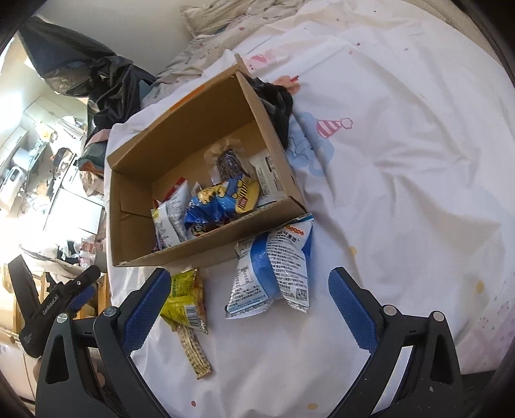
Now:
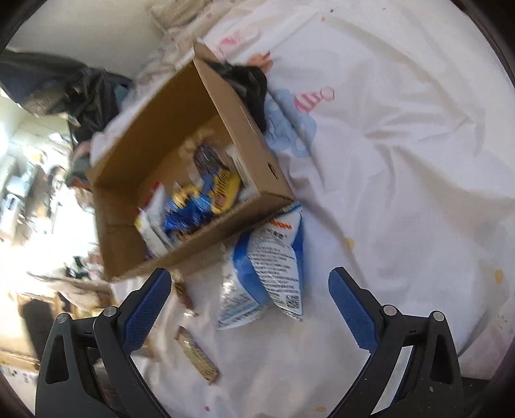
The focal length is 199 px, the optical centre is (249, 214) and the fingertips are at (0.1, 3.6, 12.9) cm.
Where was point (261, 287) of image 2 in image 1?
[273, 281]
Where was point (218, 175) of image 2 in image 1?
[241, 180]
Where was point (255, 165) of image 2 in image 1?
[283, 173]
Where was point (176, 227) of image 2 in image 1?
[195, 222]
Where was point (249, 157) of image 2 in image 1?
[279, 167]
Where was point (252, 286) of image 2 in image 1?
[264, 280]
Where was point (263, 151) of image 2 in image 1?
[287, 164]
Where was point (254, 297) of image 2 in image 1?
[264, 290]
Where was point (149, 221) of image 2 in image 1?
[168, 212]
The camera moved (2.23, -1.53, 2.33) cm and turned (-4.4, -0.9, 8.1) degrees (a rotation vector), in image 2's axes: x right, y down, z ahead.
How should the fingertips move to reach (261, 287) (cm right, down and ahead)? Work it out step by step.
Same point in image 1: (273, 281)
Lens distortion: small
Without the rotation = (273, 281) rotated by (4.4, 0.9, -8.1) degrees = (284, 260)
Disparity in y = 260 - 287 = -27 px
Pixels from centre = 260 - 214 = 46 px
Depth = (focal length · move down - pixels from centre · move ahead) / disparity = (199 · (-1.53) - 46 · 2.33) / (-27) = (-304.47 - 107.18) / (-27) = -411.65 / (-27) = 15.2 cm
Right of the camera ≈ 1.0 cm
Down from the camera ≈ 6.0 cm
Offset = (right, down, depth) - fingertips = (1.0, 6.0, 15.2) - (0.1, 3.6, 12.9) = (0.9, 2.4, 2.3) cm
If I closed now, would that point be between the fingertips? no
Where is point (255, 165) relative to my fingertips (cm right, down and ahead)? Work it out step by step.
Same point in image 1: (283, 173)
Lens distortion: small
Without the rotation = (283, 173) rotated by (4.4, 0.9, -8.1) degrees = (280, 152)
Disparity in x = 280 - 255 = 25 px
Pixels from centre = 280 - 249 = 31 px
Depth = (focal length · move right - pixels from centre · move ahead) / disparity = (199 · 2.23 - 31 · 2.33) / 25 = (443.77 - 72.23) / 25 = 371.54 / 25 = 14.9 cm
Right of the camera = (x - centre x) · depth / focal length = (255 - 249) · 14.9 / 199 = 0.4 cm
Down from the camera = (y - centre y) · depth / focal length = (165 - 214) · 14.9 / 199 = -3.7 cm
Offset = (right, down, depth) - fingertips = (0.4, -3.7, 14.9) - (0.1, 3.6, 12.9) = (0.3, -7.3, 2.0) cm
If I closed now, would that point be between the fingertips? no
